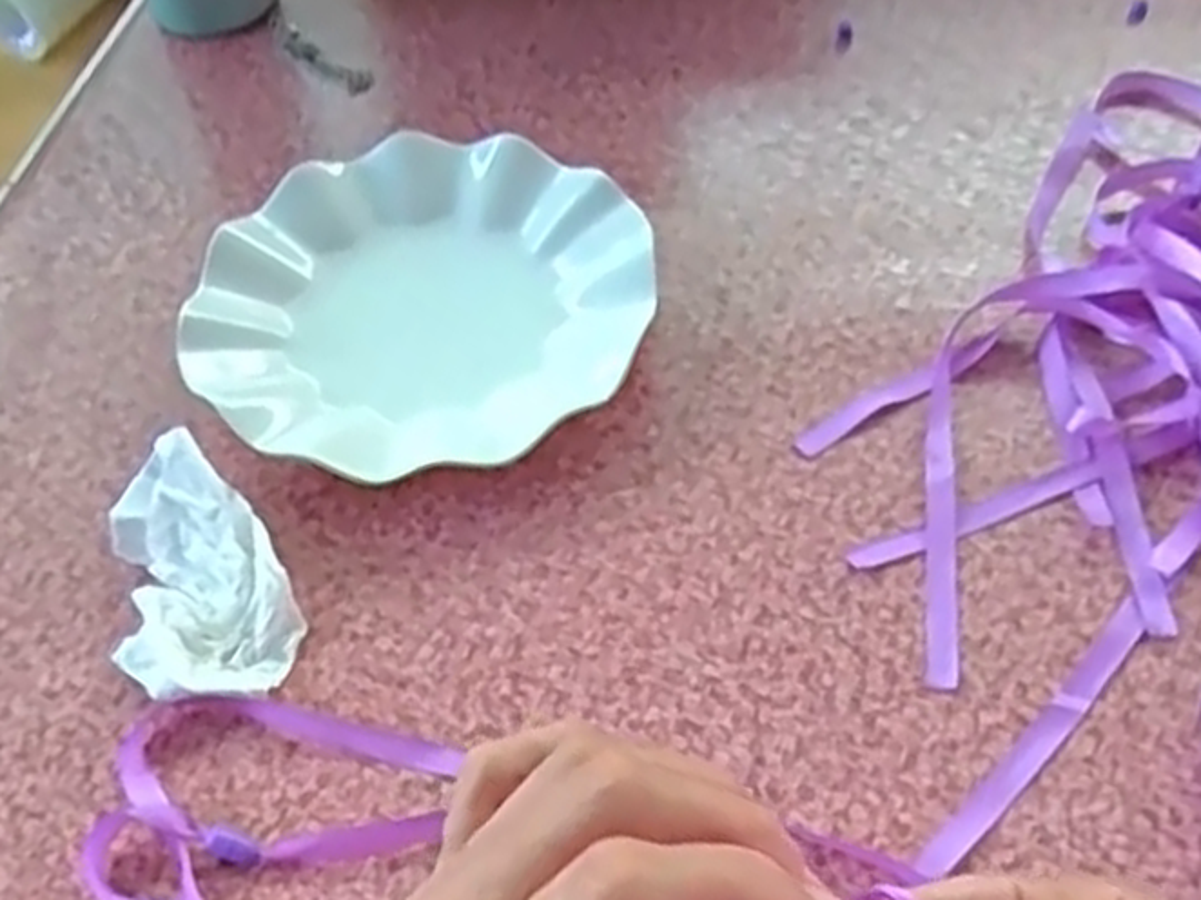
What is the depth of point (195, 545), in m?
0.42
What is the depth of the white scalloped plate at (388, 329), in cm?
51.1
